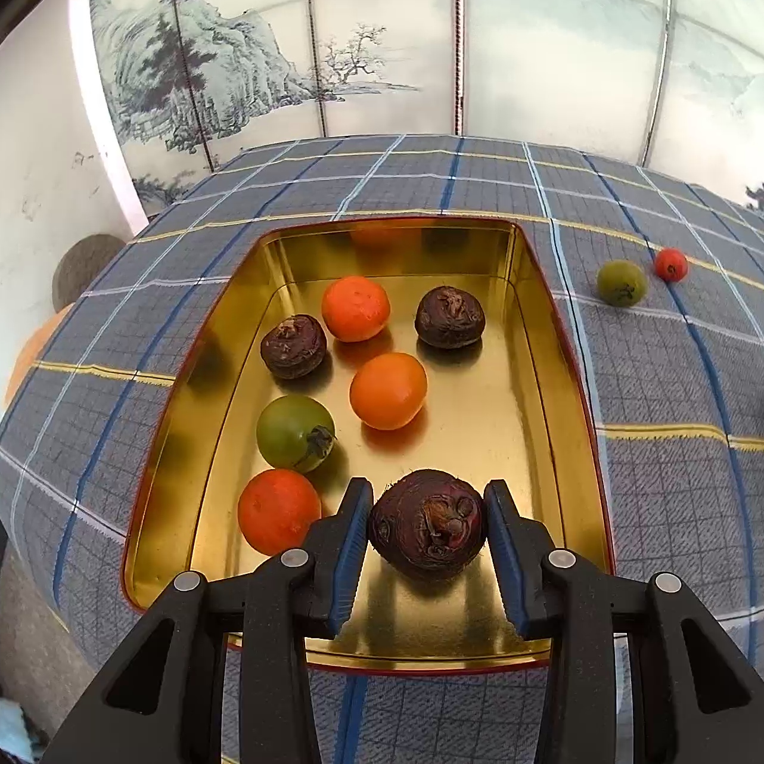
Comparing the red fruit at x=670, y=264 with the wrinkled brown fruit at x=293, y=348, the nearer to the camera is the wrinkled brown fruit.
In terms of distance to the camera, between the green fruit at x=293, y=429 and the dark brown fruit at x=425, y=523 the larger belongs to the green fruit.
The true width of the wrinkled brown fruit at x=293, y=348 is 0.038 meters.
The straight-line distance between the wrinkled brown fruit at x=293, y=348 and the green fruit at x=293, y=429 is 0.061 meters.
